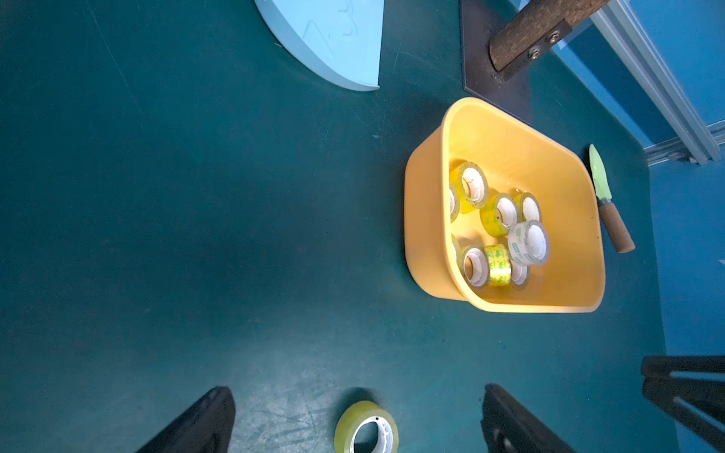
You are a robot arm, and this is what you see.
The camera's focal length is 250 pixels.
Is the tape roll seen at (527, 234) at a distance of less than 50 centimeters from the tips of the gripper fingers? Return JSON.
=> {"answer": true}
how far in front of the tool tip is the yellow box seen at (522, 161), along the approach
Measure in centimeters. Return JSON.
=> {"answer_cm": 23}
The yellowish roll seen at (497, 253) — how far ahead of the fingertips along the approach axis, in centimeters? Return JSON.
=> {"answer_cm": 15}
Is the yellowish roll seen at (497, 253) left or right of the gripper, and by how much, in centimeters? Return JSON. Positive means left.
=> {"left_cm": -13}
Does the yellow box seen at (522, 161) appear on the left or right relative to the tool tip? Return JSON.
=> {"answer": "right"}
